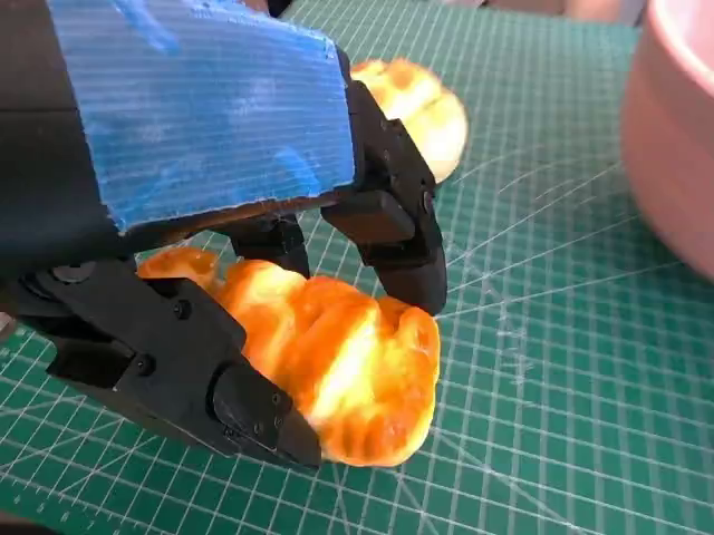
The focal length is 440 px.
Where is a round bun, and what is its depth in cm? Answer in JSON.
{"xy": [423, 99], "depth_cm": 21.7}
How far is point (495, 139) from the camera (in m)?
0.268
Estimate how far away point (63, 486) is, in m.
0.149
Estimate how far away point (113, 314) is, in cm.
6.9
